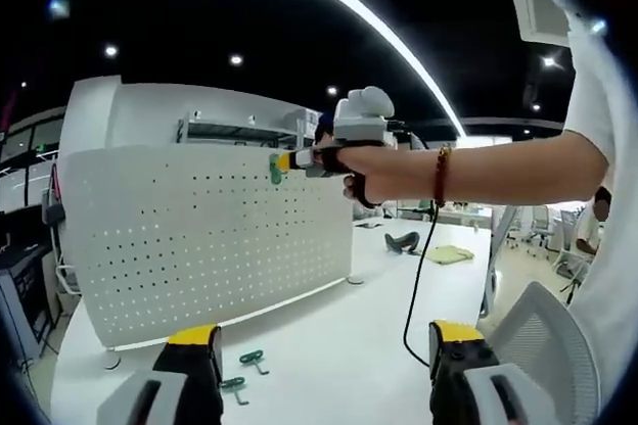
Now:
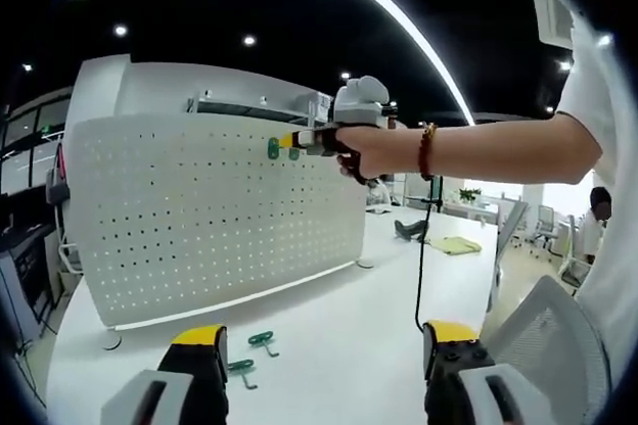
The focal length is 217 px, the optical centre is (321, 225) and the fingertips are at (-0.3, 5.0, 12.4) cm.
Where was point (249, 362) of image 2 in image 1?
[241, 380]
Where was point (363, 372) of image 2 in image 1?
[354, 385]
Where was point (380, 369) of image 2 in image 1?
[371, 382]
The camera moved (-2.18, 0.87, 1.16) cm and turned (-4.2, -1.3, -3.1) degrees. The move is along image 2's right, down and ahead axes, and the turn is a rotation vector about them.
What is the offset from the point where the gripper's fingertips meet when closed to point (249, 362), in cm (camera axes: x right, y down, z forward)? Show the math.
Match in image 1: (241, 380)
Lens distortion: too large to triangulate
Depth by eye ~ 24.9 cm
Right of the camera ~ -10.2 cm
Down from the camera ~ 19.4 cm
Offset = (right, down, depth) - fingertips = (-10.2, 19.4, 24.9) - (-0.3, 5.0, 12.4) = (-9.9, 14.4, 12.5) cm
Is that point where the fingertips would close? no
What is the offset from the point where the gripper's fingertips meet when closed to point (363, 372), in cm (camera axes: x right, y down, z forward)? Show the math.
Match in image 1: (354, 385)
Lens distortion: too large to triangulate
Depth by eye ~ 25.8 cm
Right of the camera ~ 6.1 cm
Down from the camera ~ 21.3 cm
Offset = (right, down, depth) - fingertips = (6.1, 21.3, 25.8) - (-0.3, 5.0, 12.4) = (6.4, 16.3, 13.4) cm
Is that point where the fingertips would close? no
